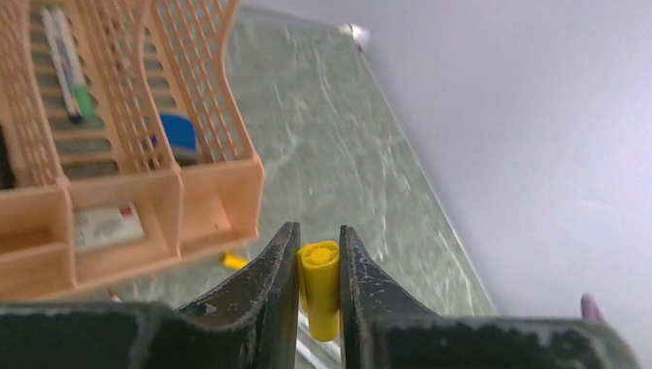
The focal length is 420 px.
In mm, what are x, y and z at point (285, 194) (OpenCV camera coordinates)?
(-50, 12, 515)

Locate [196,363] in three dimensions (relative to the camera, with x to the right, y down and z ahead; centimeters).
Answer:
(-1.4, 1.9, 4.5)

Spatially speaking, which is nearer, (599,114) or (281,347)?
(281,347)

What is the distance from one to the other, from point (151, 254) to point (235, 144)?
0.130 m

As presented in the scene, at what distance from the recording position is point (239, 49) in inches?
22.72

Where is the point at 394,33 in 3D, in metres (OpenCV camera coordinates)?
(0.132, -0.288, 0.789)

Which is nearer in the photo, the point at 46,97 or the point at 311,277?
the point at 311,277

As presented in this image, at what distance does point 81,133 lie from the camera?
15.48 inches

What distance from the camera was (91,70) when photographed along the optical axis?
422 millimetres

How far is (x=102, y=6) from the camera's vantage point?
40.8cm

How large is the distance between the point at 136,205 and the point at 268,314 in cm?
33.0

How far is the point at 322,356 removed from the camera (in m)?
0.446

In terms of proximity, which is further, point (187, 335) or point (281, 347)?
point (281, 347)

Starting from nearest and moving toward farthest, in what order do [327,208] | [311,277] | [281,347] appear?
[281,347], [311,277], [327,208]

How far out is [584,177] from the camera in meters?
0.609

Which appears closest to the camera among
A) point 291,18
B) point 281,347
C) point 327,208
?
point 281,347

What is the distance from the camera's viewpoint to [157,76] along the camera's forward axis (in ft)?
1.503

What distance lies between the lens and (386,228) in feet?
1.973

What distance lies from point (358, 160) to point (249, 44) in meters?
0.229

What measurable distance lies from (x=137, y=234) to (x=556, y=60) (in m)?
0.608

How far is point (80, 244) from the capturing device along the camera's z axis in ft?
1.041

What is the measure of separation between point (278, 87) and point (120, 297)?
350 mm

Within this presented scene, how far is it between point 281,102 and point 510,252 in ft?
1.523
